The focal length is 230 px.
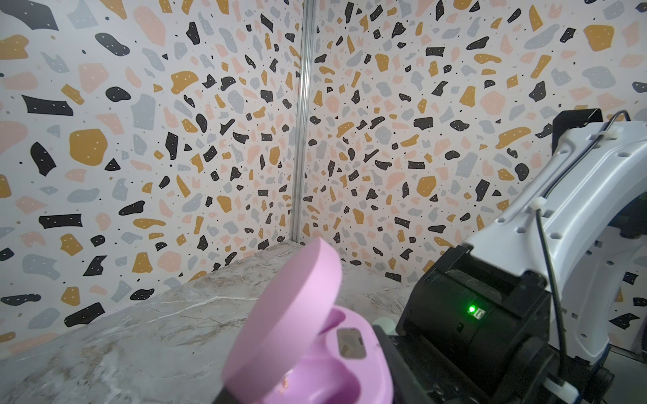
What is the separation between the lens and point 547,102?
1.812 feet

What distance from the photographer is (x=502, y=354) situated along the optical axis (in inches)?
5.28

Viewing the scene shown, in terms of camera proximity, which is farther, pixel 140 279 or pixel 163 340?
pixel 140 279

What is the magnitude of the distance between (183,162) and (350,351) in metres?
0.63

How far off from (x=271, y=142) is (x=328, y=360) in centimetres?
79.6

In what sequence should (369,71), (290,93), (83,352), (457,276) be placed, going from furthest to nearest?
(290,93) → (369,71) → (83,352) → (457,276)

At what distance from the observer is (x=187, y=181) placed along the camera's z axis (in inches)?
23.15

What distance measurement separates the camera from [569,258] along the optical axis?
0.16 metres

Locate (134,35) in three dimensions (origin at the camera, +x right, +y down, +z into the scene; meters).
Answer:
(-0.361, -0.321, 0.441)

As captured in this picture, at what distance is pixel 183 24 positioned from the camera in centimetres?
50.5

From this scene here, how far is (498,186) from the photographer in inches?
24.80

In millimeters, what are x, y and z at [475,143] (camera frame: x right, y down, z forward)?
(440, -176, 638)

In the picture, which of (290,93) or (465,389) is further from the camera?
(290,93)

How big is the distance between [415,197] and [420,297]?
618mm

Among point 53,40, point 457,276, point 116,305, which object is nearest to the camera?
point 457,276

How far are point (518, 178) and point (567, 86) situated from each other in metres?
0.21

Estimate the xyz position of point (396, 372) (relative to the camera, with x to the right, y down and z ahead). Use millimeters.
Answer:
(23, 45, 67)

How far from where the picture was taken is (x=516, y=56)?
56.9 cm

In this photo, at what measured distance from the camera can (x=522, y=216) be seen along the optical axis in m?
0.19

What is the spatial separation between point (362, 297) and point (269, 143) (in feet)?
1.84

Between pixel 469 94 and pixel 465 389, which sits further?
pixel 469 94

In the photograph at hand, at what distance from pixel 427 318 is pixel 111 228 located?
0.61 metres

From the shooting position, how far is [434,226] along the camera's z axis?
28.71 inches
